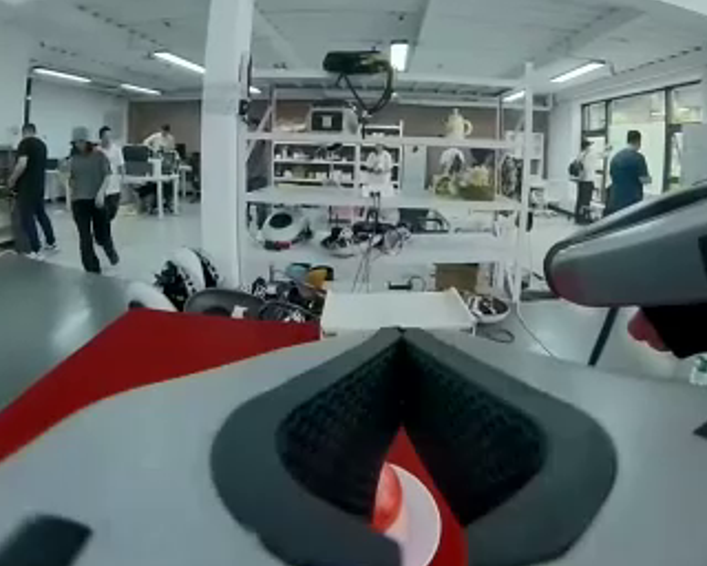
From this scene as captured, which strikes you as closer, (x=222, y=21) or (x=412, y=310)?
(x=412, y=310)

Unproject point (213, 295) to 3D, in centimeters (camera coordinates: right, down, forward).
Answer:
(-82.5, 9.8, 199.7)

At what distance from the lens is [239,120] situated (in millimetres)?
2010

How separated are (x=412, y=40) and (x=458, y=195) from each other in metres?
2.775

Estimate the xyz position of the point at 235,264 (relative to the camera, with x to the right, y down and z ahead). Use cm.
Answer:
(-82.4, -10.6, 234.6)

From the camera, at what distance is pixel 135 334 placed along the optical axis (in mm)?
611

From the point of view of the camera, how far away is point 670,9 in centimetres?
131.3

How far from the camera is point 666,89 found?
3.204 metres

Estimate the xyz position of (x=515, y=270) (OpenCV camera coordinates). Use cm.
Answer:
(114.0, -3.8, 224.1)

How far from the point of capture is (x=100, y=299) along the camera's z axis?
7.141ft

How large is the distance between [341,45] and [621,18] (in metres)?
3.585

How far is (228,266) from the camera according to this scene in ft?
7.696

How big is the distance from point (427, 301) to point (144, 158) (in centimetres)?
614.4

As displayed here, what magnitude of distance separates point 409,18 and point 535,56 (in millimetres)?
2249

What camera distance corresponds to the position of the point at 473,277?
2552 millimetres

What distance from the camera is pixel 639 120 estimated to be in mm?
3866

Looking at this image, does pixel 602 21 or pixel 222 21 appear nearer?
pixel 222 21

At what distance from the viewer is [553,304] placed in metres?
2.313

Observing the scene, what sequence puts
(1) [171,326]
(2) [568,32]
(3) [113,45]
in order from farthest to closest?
1. (3) [113,45]
2. (2) [568,32]
3. (1) [171,326]

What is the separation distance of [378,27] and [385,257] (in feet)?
9.711

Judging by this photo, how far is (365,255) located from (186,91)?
19.352ft

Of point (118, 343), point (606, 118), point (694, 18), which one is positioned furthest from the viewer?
point (606, 118)
